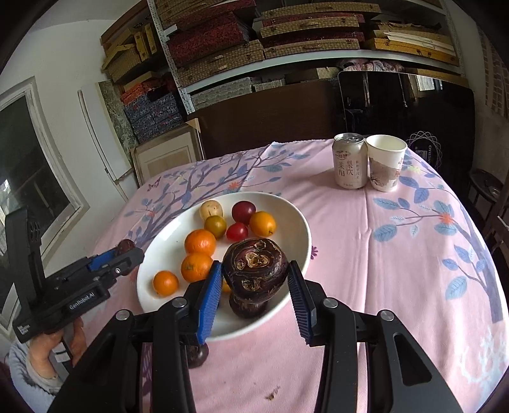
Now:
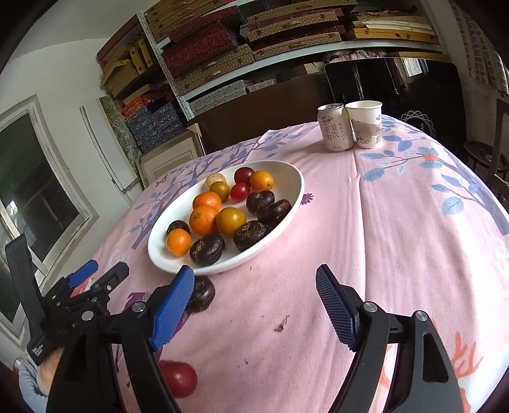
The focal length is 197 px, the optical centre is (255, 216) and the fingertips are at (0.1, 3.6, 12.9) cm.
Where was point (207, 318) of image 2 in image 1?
[201, 375]
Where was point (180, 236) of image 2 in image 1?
[167, 279]
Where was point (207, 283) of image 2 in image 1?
[201, 346]
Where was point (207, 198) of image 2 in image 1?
[201, 239]
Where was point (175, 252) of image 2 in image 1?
[160, 292]
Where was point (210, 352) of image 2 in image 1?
[204, 406]
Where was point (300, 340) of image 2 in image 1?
[288, 409]
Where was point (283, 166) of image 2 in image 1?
[288, 207]
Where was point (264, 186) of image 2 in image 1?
[265, 232]
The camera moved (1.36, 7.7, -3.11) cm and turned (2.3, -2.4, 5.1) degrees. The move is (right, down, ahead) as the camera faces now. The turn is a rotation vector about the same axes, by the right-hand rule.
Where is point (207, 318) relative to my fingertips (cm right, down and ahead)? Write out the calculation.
Match in image 1: (201, 375)
Lens distortion: too large to triangulate
Estimated depth ≈ 18.3 cm
Right of the camera ≈ -5.1 cm
Down from the camera ≈ 10.8 cm
From the fingertips = (right, down, depth) - fingertips = (-5.1, 10.8, 18.3) - (0.1, 3.6, 12.9) = (-5.2, 7.2, 5.4) cm
Between the fingers? no
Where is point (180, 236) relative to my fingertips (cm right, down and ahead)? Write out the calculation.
Match in image 1: (167, 279)
Lens distortion: too large to triangulate
Estimated depth ≈ 25.3 cm
Right of the camera ≈ -10.2 cm
Down from the camera ≈ 2.7 cm
From the fingertips = (right, down, depth) - fingertips = (-10.2, 2.7, 25.3) - (0.1, 3.6, 12.9) = (-10.3, -0.9, 12.4) cm
Between the fingers? no
